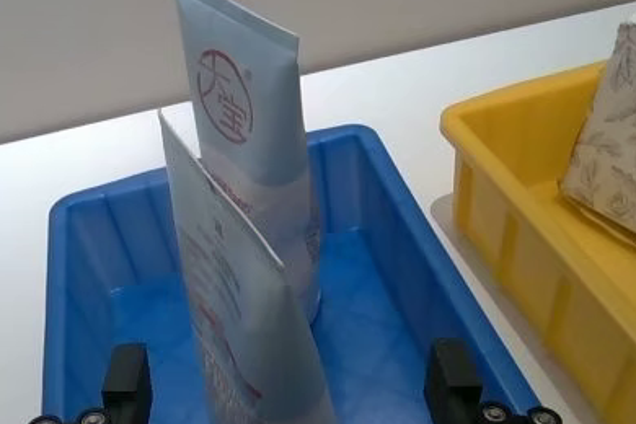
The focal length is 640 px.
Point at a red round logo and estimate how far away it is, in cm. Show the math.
Position in the image: (222, 88)
Opposite edges: (205, 50), (244, 142)
Size in pixels = sqrt((244 - 205)^2 + (142 - 50)^2) = 100 px
Real size ≈ 3.8 cm
Distance from the camera = focal length * real size / size in pixels = 640 * 3.8 / 100 = 24.3 cm
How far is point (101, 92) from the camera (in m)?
0.492
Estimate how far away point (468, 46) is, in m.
0.532
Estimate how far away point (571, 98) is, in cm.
36.8
